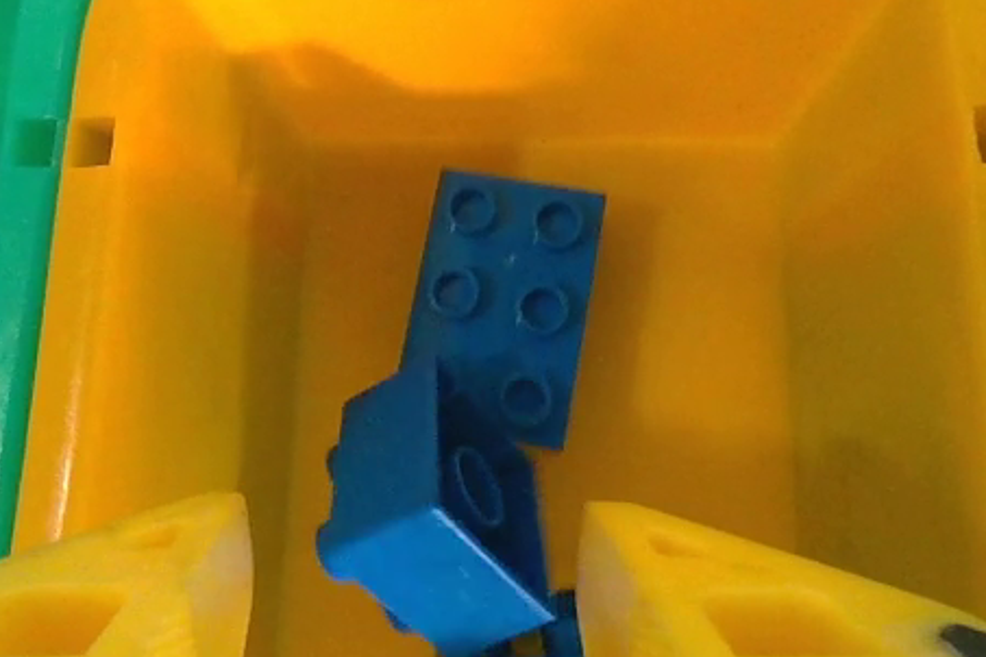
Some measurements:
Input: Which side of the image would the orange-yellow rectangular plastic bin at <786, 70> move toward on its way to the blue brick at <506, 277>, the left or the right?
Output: Left.
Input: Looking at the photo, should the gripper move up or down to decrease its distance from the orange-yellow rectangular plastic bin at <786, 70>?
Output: Up.
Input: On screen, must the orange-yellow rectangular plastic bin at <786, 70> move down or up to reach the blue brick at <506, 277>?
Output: Down.
